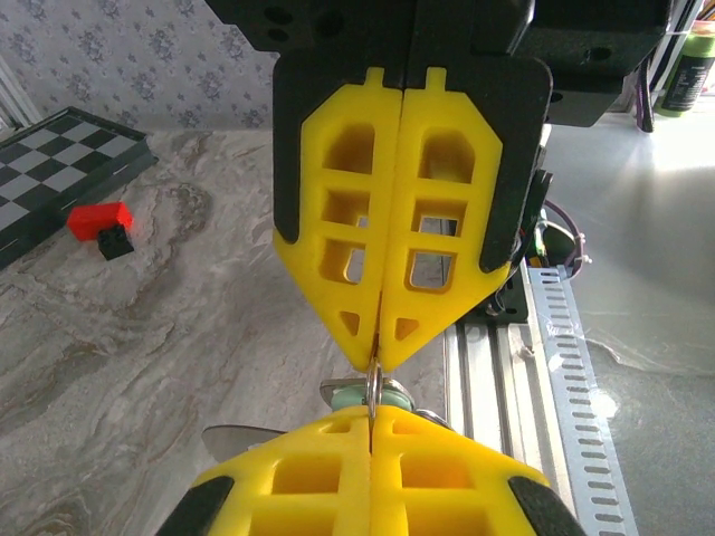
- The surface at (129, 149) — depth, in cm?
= 58.4
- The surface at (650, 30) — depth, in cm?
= 9.4
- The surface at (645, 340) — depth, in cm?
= 40.3
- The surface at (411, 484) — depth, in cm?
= 7.3
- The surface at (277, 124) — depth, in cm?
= 9.1
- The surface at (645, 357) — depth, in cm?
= 39.1
